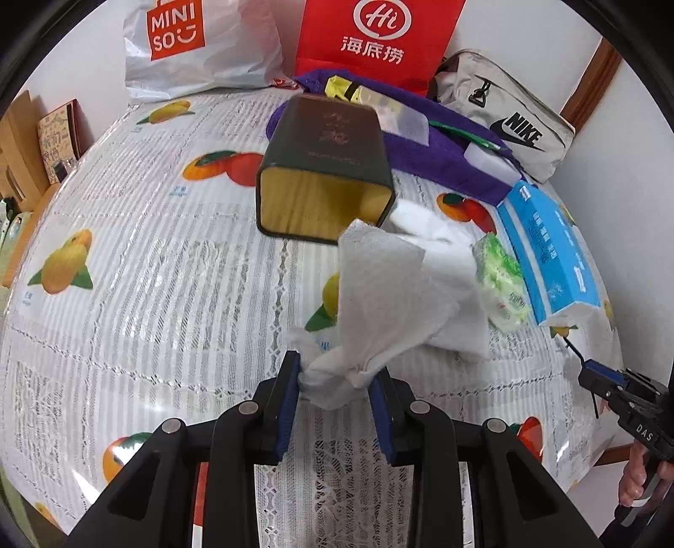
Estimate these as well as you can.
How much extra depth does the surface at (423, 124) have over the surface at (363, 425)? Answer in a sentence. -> The additional distance from the camera to the surface at (423, 124), beyond the surface at (363, 425), is 5.8 in.
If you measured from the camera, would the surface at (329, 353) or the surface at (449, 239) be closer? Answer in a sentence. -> Comparing how far the surface at (329, 353) and the surface at (449, 239) are from the camera, the nearer is the surface at (329, 353).
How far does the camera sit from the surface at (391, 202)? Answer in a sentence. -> The surface at (391, 202) is at a depth of 5.7 in.
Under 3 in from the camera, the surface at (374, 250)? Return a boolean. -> False
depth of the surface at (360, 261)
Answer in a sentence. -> The range from the camera to the surface at (360, 261) is 3.7 in.
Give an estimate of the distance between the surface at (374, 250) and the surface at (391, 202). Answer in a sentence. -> distance from the surface at (374, 250) to the surface at (391, 202) is roughly 2.6 in
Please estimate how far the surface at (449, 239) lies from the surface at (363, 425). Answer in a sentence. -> The segment joining the surface at (449, 239) and the surface at (363, 425) has a length of 4.6 in.
